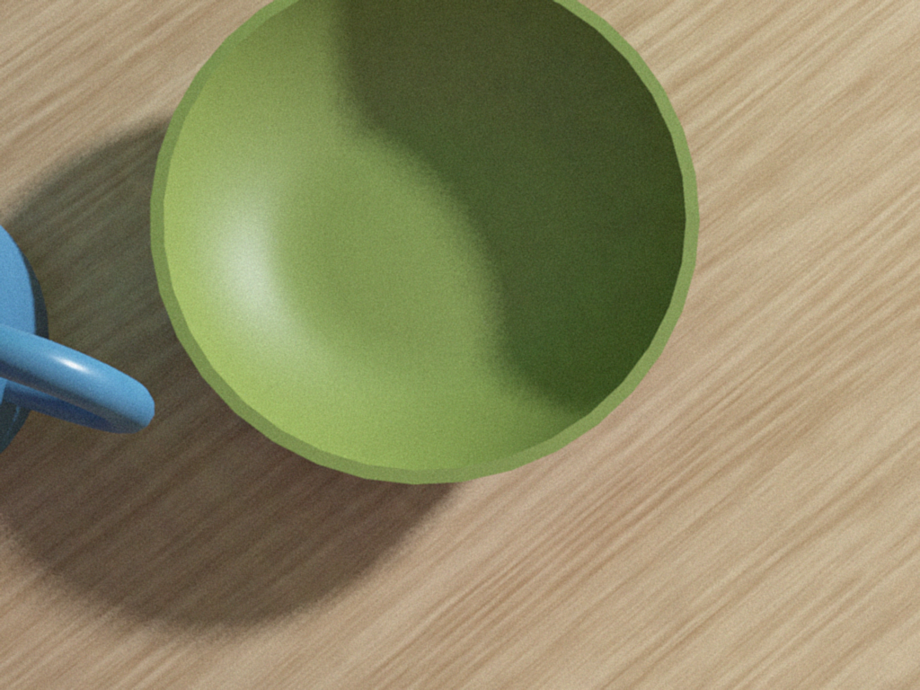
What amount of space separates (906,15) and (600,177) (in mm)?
90

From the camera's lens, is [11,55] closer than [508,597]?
No

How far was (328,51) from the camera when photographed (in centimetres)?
38.2

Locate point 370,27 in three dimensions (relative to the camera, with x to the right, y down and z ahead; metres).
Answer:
(-0.021, -0.074, 0.381)

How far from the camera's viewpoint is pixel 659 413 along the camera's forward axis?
379 mm

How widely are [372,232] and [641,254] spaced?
64 millimetres

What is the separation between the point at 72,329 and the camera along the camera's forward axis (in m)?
0.383

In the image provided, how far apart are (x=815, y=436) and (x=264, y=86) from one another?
15.1 cm

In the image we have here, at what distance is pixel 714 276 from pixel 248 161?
0.113 meters

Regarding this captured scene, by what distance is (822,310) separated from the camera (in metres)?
0.384

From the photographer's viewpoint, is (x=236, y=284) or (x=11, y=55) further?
(x=11, y=55)

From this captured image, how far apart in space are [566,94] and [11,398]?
14.4 centimetres

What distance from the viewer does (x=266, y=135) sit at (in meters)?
0.381

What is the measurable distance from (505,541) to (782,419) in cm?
7.0

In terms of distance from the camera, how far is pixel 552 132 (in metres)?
0.386

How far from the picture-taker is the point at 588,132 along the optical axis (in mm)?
381

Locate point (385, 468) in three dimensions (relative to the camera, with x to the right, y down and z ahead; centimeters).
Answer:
(-1.6, 2.6, 34.7)

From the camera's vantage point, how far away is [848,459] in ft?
1.235

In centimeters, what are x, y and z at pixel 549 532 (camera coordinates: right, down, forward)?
(2.0, 4.3, 37.3)

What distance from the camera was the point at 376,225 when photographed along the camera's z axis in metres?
0.384
